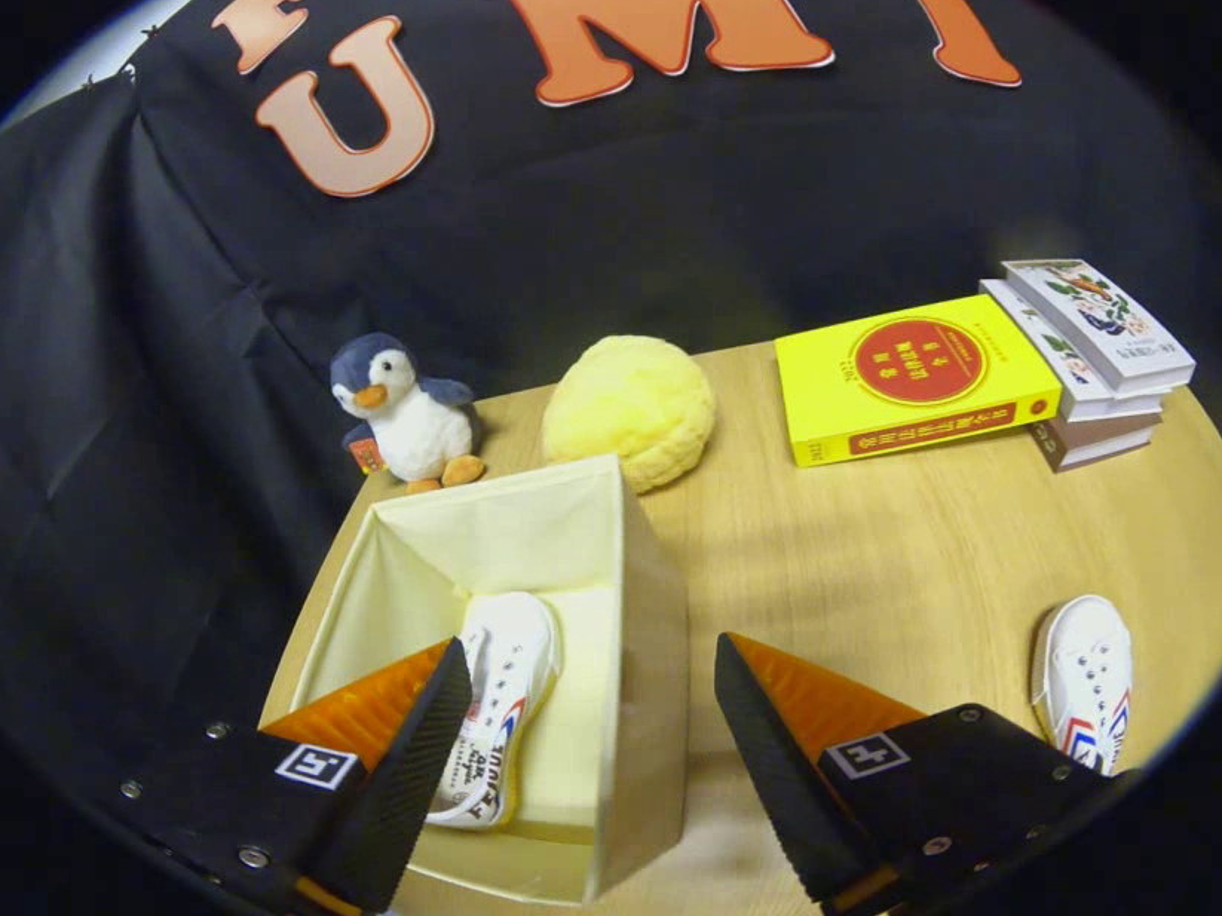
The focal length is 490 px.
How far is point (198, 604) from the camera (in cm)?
60.7
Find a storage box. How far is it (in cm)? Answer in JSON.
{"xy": [541, 530], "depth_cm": 32.8}
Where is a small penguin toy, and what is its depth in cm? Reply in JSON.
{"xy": [409, 409], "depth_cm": 52.6}
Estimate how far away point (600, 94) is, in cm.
42.1
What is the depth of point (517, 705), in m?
0.289
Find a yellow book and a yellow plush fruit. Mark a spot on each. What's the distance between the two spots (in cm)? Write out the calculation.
Yellow book: pixel (922, 374), depth ≈ 36.6 cm
Yellow plush fruit: pixel (633, 401), depth ≈ 40.5 cm
Offset across the image ≈ 27.0 cm
Depth offset = 40.5 − 36.6 = 3.9 cm
Total distance = √(offset across the image² + depth offset²) = √(27.0² + 3.9²) = 27.3 cm
